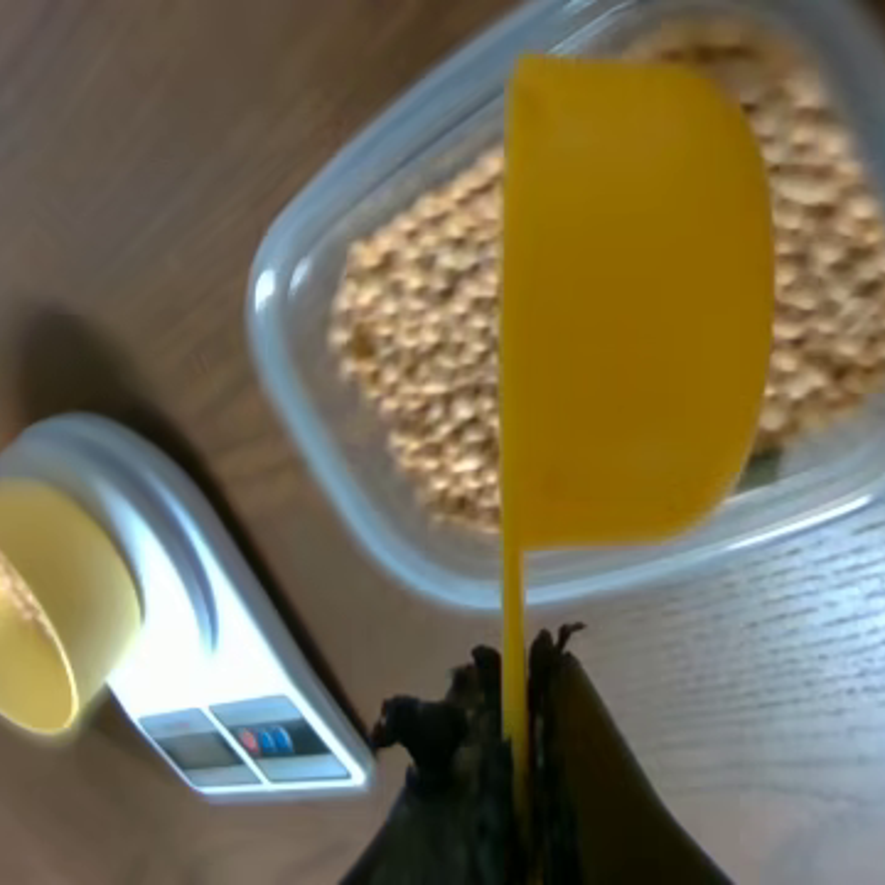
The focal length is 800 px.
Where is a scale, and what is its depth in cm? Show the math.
Position in the image: (217, 689)
Edge pixels: (43, 421), (290, 795)
Apparent size = √((290 − 43)² + (795 − 421)²) = 448 px
Real size ≈ 22.3 cm
Depth = focal length × real size / apparent size = 800 × 22.3 / 448 = 39.8 cm
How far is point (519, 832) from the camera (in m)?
0.064
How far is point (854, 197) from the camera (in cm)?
15.4
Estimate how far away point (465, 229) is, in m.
0.196
